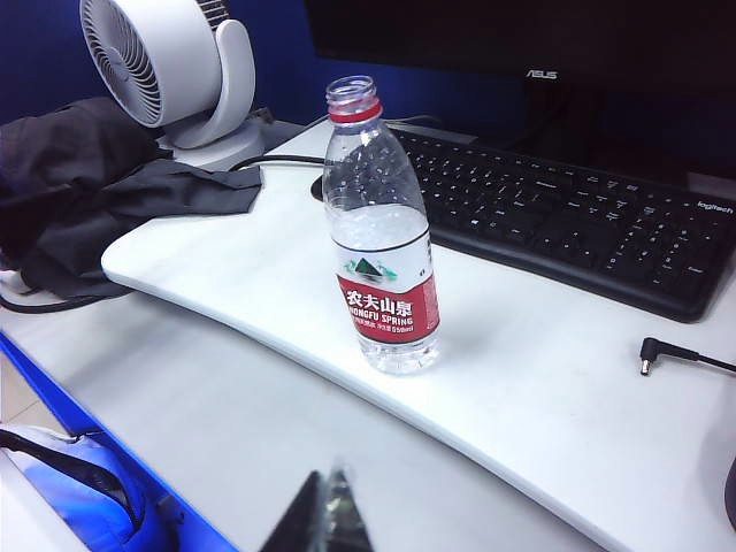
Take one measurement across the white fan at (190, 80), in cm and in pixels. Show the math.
Physical size ≈ 22.0 cm
Endpoints: (110, 89), (254, 73)
Apparent size = √((254 − 110)² + (89 − 73)²) = 145 px
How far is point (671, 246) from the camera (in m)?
0.460
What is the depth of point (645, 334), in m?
0.421
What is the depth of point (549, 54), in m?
0.493
